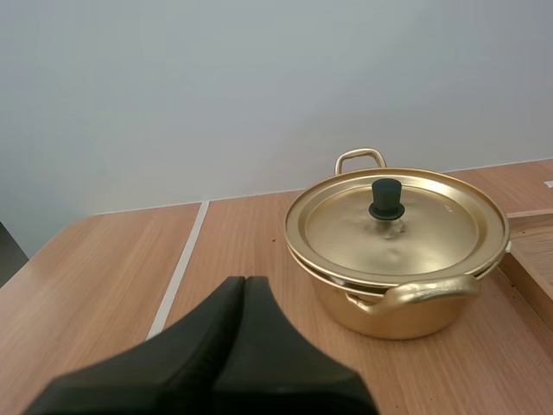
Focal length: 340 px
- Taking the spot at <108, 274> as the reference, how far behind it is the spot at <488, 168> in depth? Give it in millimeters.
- 85 mm.
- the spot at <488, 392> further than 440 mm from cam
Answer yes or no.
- no
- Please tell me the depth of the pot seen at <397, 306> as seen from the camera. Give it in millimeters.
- Maybe 188 mm.
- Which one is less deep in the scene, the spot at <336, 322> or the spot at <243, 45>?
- The spot at <336, 322> is the nearer one.
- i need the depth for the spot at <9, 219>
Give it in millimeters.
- It's about 523 mm away.
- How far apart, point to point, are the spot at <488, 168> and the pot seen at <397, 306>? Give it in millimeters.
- 372 mm or so.
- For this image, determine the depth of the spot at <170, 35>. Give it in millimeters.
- 386 mm from the camera.
